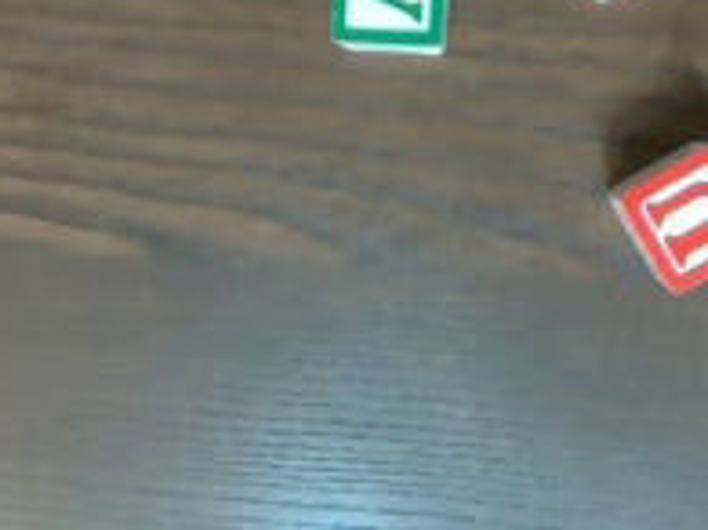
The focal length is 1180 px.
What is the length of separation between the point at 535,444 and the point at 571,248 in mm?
58

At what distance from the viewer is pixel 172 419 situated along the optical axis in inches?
14.28

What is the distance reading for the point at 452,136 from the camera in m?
0.345

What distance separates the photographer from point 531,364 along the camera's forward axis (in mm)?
350

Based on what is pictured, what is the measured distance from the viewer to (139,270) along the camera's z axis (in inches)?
14.13

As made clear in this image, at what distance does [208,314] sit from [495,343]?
8.6 cm

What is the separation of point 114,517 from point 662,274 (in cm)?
17.9

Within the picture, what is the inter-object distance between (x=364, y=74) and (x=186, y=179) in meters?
0.062

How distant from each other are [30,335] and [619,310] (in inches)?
6.95

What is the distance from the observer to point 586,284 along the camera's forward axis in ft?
1.133

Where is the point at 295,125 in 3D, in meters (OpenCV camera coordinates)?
(-0.017, -0.042, 0.349)

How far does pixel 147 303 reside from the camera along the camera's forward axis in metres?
0.360

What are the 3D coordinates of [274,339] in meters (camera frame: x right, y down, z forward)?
(-0.024, 0.021, 0.357)

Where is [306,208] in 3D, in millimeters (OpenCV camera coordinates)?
(-14, -17, 351)

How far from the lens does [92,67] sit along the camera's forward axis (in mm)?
354

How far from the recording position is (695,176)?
1.012 feet

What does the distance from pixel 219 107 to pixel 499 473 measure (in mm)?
136

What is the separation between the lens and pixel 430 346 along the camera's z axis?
0.352 metres
